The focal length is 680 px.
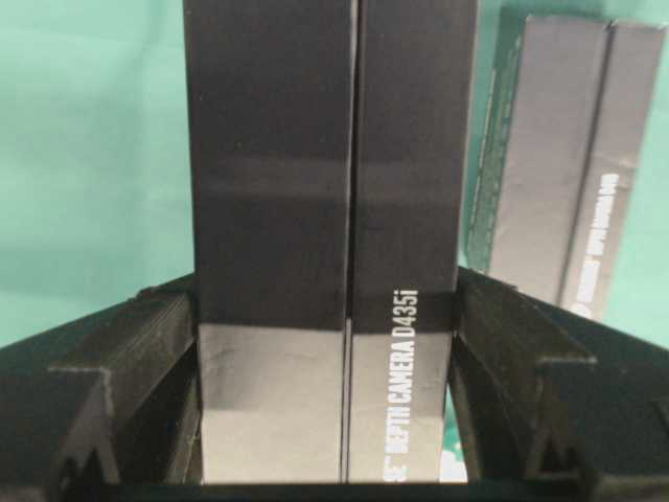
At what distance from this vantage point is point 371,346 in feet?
0.439

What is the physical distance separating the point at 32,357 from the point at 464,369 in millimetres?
81

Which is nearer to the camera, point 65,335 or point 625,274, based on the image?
point 65,335

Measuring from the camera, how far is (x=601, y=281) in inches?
11.72

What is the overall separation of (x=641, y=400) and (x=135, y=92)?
0.336 m

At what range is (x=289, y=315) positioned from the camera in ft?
0.428

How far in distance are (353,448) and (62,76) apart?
0.299 m

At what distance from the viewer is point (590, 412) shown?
0.079 meters

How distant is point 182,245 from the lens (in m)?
0.396

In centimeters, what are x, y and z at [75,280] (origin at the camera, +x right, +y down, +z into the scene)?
(-15.4, 1.2, 40.9)

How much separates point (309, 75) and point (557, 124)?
0.603 ft

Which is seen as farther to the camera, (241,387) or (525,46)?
(525,46)

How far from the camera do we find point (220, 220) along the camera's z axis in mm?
124

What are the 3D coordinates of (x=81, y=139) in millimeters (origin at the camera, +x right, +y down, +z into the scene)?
(-138, -67, 374)

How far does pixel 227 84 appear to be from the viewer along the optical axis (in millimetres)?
116

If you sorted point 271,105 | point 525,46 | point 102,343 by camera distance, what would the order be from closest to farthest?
point 102,343, point 271,105, point 525,46

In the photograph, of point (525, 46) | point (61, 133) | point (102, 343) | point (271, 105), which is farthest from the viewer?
point (61, 133)

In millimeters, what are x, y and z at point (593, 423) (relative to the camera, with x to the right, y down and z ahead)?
(30, 18, 78)

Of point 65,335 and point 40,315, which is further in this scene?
point 40,315

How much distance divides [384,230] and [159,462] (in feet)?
0.193

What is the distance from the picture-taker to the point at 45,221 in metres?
0.393

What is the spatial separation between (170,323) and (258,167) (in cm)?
3.1

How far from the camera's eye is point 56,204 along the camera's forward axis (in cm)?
38.9
